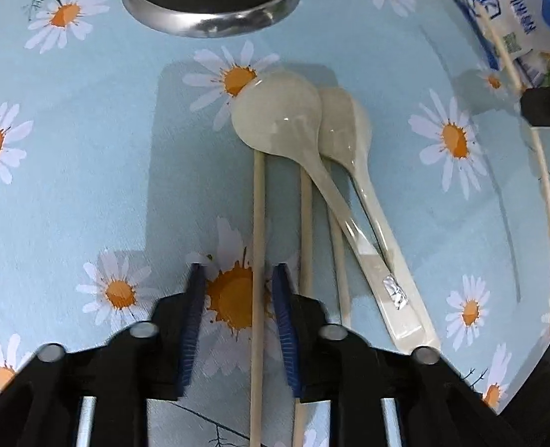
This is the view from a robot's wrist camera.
Now find how far the surface at (x=261, y=376) is from the surface at (x=328, y=68). (Unit: cm) Answer in JSON.
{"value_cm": 16.0}
Where along the depth axis is the surface at (x=465, y=361), counting from the camera, in cm? Answer in JSON.
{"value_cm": 14.8}
I'm wondering how far the surface at (x=406, y=164) is from the surface at (x=465, y=361). (Unit: cm) Answer in JSON.
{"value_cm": 12.3}
Nearer to camera: the surface at (x=261, y=376), or the surface at (x=406, y=164)? Answer in JSON.
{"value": "surface at (x=261, y=376)"}
In this picture, how far from the camera is the surface at (x=328, y=68), in cm? Answer in JSON.
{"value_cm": 15.5}
How far does the camera sit from the surface at (x=378, y=272), in cm? Answer in JSON.
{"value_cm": 13.6}
So is the surface at (x=402, y=284) further from the camera than 30 centimetres, would you say? Answer in JSON.
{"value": false}
Could you estimate how far the surface at (x=164, y=419) is from the camera, in cm? Answer in JSON.
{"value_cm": 11.7}
